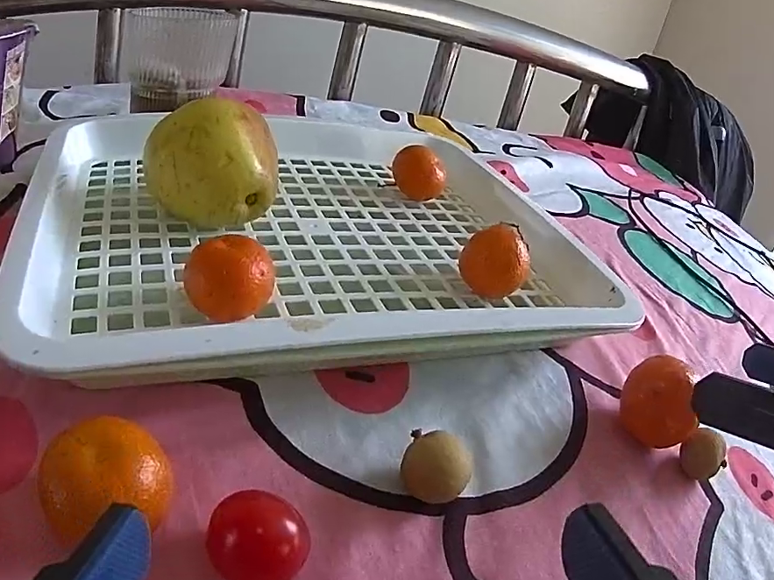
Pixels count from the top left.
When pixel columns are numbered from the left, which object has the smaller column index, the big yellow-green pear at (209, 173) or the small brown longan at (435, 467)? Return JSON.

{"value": "the big yellow-green pear"}

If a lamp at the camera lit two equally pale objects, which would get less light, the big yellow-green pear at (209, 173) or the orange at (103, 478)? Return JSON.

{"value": "the big yellow-green pear"}

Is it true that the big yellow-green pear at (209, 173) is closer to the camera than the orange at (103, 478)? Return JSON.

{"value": "no"}

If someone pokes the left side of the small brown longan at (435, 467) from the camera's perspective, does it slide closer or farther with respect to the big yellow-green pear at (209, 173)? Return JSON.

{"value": "farther"}

